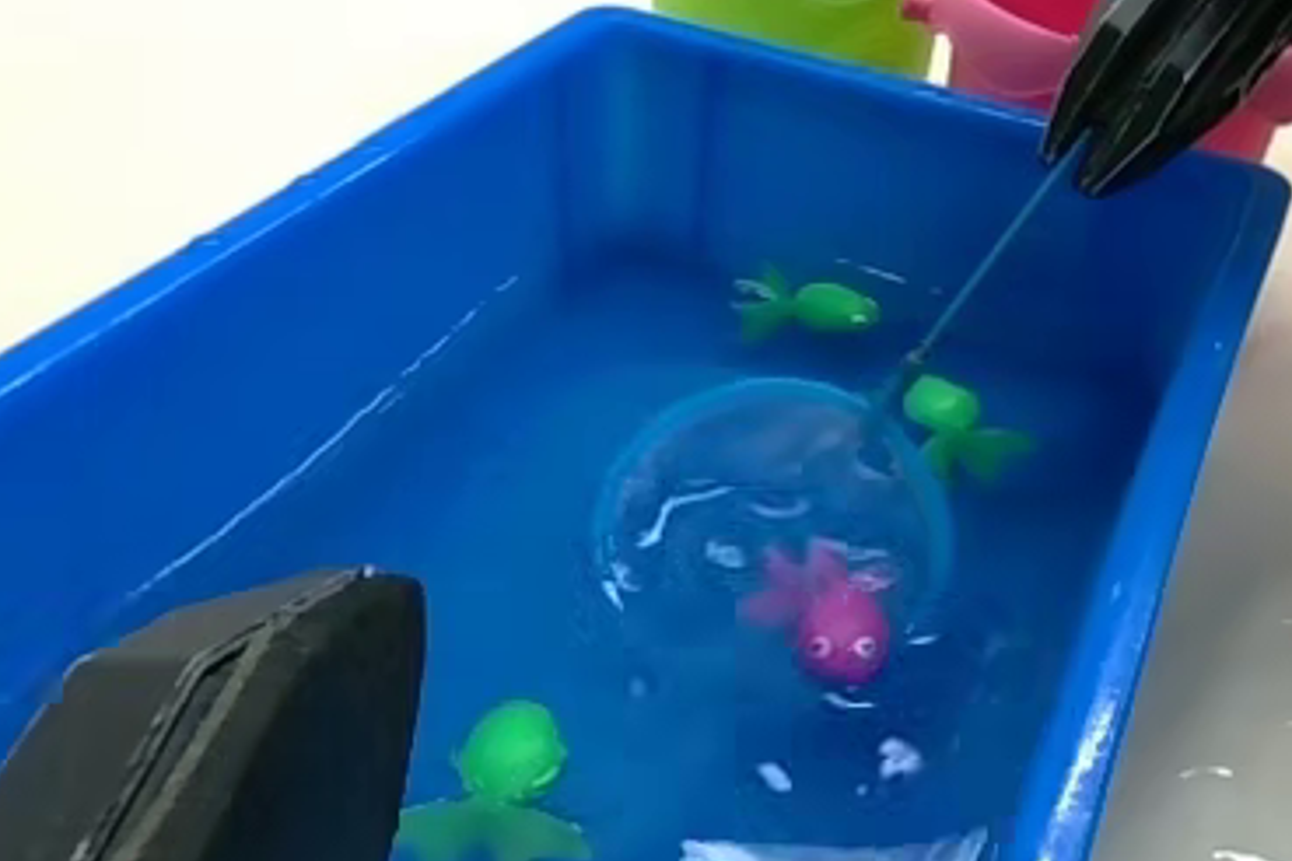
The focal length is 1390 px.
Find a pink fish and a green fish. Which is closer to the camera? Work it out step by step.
Pink fish: at (828, 603), depth ≈ 26.9 cm
Green fish: at (835, 309), depth ≈ 38.2 cm
Comparison: 26.9 < 38.2
Closer to the camera: pink fish
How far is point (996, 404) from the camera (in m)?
0.366
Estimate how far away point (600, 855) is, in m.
0.237
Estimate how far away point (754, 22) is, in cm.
42.9
